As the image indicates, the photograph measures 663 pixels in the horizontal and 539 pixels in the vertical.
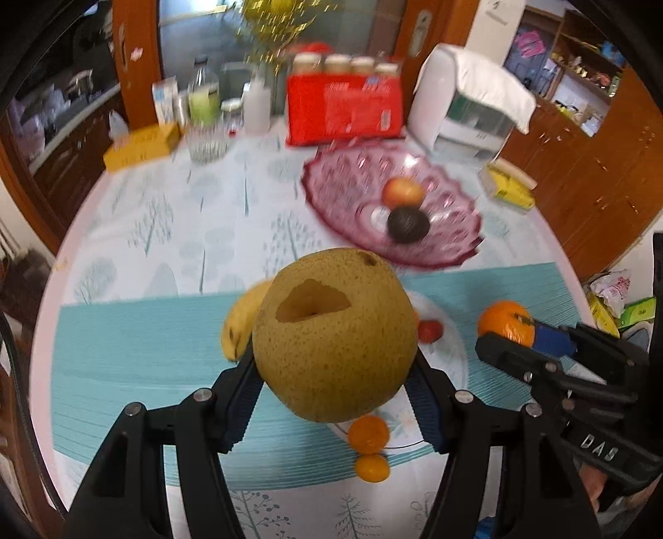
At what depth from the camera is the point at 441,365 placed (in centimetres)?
28.2

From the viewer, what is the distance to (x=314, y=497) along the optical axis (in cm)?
18.8

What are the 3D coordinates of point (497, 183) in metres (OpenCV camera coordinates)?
(0.382, -0.223, 0.460)

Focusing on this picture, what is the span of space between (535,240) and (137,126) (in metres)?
1.09

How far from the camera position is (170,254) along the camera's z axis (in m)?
0.31

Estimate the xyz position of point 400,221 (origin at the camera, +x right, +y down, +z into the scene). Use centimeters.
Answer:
(9.7, -8.1, 33.3)

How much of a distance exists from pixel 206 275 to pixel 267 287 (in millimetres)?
97

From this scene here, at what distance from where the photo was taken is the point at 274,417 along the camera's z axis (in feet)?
0.75

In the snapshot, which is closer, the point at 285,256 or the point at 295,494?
the point at 295,494

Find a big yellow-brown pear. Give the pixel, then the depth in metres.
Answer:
(334, 332), 0.078 metres

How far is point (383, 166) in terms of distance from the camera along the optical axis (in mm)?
417

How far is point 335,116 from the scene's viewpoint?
0.44m

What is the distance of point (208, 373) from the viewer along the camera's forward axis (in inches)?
9.48

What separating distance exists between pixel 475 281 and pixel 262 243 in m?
0.33

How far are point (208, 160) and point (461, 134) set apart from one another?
559mm

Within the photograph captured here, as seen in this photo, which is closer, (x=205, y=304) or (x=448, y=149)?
(x=205, y=304)

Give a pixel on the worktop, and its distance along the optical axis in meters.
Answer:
(137, 344), 0.238 meters

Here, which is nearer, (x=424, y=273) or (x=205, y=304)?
(x=205, y=304)

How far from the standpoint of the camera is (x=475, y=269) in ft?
1.22
